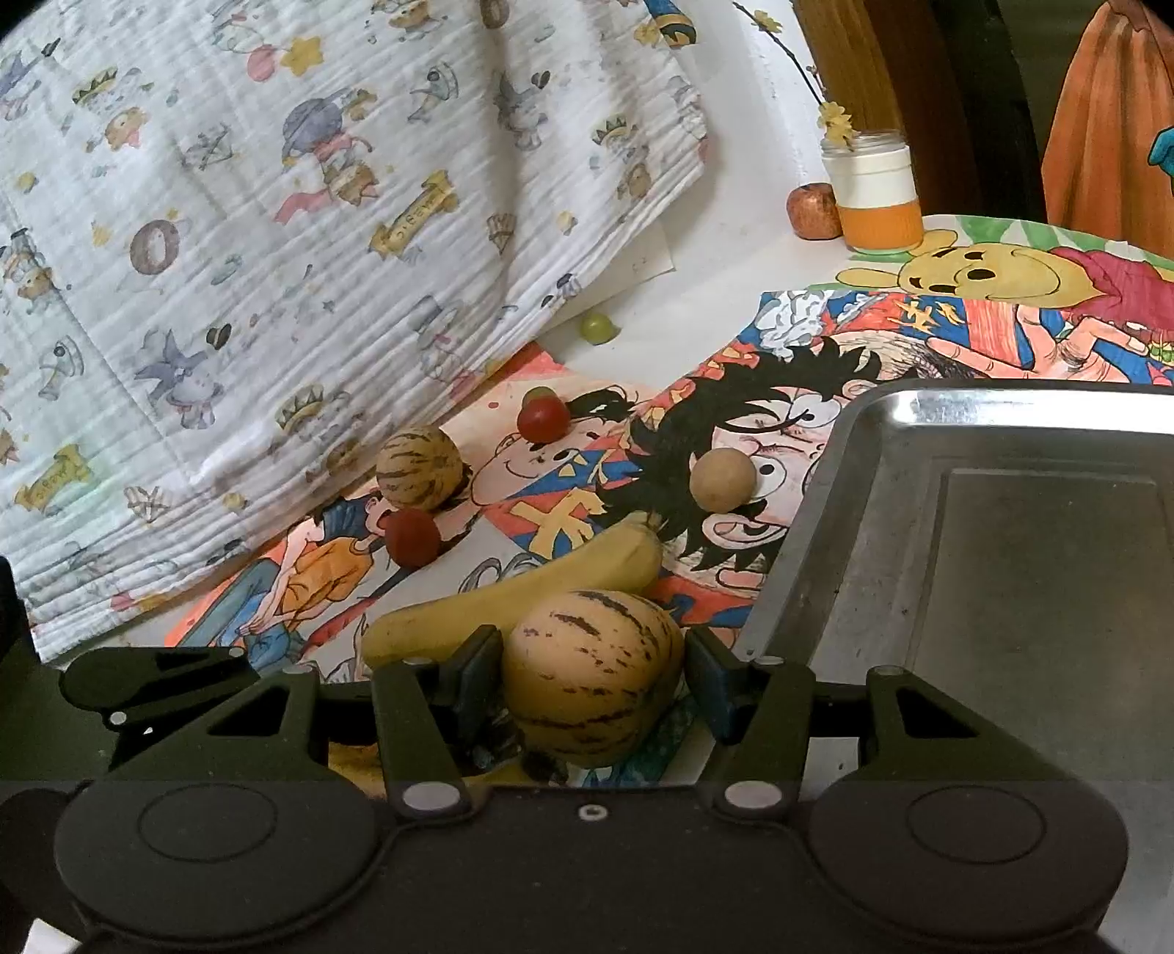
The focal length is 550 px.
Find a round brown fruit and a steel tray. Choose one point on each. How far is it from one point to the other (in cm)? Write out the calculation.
Round brown fruit: pixel (723, 480), depth: about 21.8 cm
Steel tray: pixel (1028, 588), depth: about 13.6 cm
Gap across the image: about 9.7 cm
Depth gap = 21.8 - 13.6 = 8.2 cm
Distance = sqrt(gap across the image^2 + depth gap^2) = sqrt(9.7^2 + 8.2^2) = 12.7 cm
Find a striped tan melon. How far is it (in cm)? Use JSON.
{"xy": [593, 679], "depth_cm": 11.5}
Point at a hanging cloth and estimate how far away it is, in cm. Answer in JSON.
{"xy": [294, 221], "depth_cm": 26.6}
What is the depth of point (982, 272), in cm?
31.1
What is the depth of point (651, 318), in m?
0.441
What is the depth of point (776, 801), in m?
0.054
